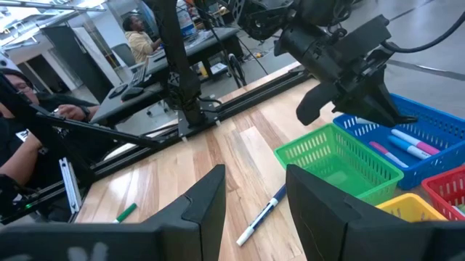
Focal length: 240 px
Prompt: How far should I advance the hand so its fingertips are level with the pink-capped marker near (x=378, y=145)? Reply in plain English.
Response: The along-axis distance from the fingertips to the pink-capped marker near (x=378, y=145) works out to 0.259 m.

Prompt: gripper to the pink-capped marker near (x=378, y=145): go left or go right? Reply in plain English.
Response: To center on the pink-capped marker near (x=378, y=145), the arm must translate right.

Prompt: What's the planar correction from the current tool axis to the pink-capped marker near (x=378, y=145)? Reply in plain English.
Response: Aligning the claw with the pink-capped marker near (x=378, y=145) in gripper coordinates takes 0.230 m to the right and 0.102 m down.

